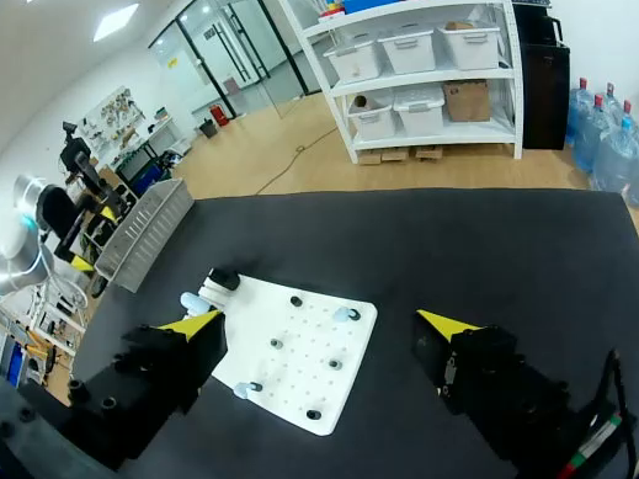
Looking at this photo, what's the depth of point <262, 70>? Measure in metres. Round it.

3.1 m

Let me check the distance from point <187, 63> to point <323, 224>. Measure in metres. Round it.

5.0 m

I'd like the distance from the camera to point <248, 198>. Measure in metres. Round it.

0.6 m

what is distance of point <187, 63> to the camera
Measure in metres. Round it.

3.5 m

dist point <253, 308> to point <248, 198>? Measure in metres. Round it.

0.3 m

